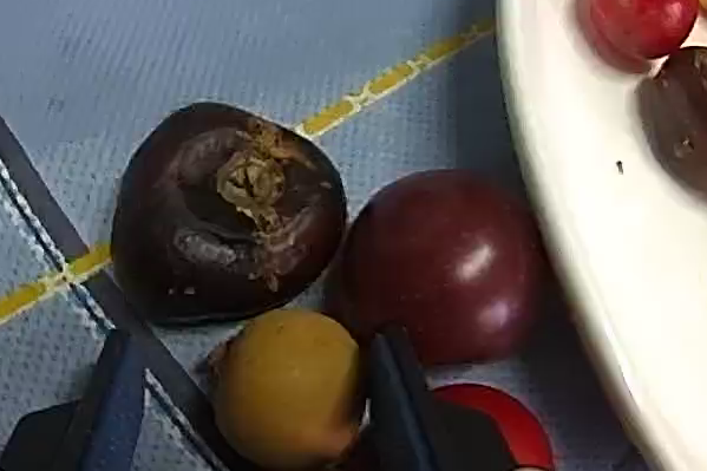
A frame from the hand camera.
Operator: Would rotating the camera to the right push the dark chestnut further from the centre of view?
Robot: Yes.
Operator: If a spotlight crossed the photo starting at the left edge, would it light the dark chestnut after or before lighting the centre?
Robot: Before.
